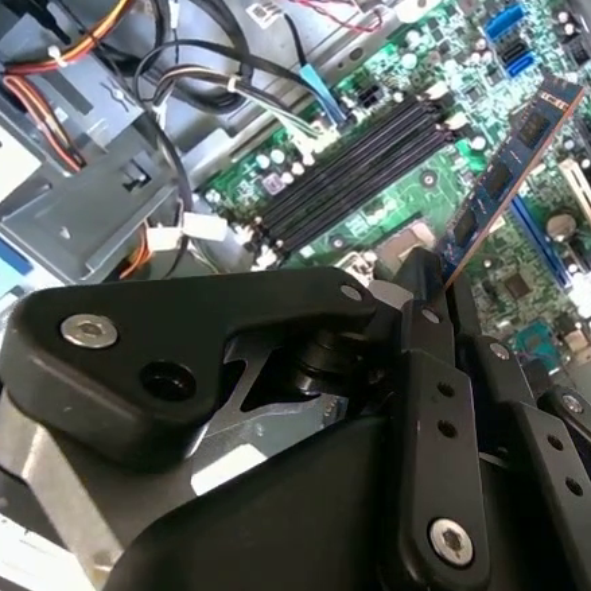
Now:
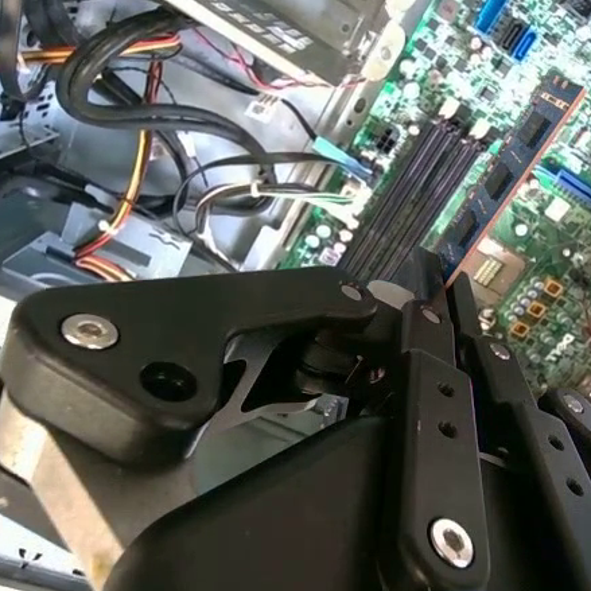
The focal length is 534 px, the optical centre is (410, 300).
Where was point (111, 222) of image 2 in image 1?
[63, 53]
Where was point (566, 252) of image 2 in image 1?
[486, 263]
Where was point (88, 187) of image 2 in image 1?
[50, 5]
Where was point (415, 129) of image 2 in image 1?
[399, 97]
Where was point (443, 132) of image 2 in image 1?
[423, 111]
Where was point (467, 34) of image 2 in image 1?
[476, 33]
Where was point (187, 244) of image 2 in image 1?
[139, 110]
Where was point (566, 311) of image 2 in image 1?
hidden
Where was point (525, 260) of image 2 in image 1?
hidden
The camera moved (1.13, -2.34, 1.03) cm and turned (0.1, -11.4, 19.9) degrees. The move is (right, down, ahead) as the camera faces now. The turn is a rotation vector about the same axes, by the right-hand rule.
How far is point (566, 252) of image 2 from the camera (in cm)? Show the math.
Same point in image 1: (486, 263)
Lens distortion: small
Corrected for the turn = (486, 263) rotated by (-0.1, 11.4, -19.9) degrees = (579, 219)
Disparity in y = 219 − 252 = -33 px
Pixels from centre = 219 − 300 = -81 px
Depth = (focal length × move down − pixels from centre × move ahead) / disparity = (534 × (-2.34) − (-81) × 1.03) / (-33) = (-1249.56 − (-83.43)) / (-33) = -1166.13 / (-33) = 35.3 cm
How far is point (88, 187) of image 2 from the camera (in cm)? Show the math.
Same point in image 1: (50, 5)
Lens distortion: small
Corrected for the turn = (50, 5) rotated by (-0.1, 11.4, -19.9) degrees = (120, 147)
Disparity in y = 147 − 187 = -40 px
Pixels from centre = 147 − 300 = -153 px
Depth = (focal length × move down − pixels from centre × move ahead) / disparity = (534 × (-2.34) − (-153) × 1.03) / (-40) = (-1249.56 − (-157.59)) / (-40) = -1091.97 / (-40) = 27.3 cm
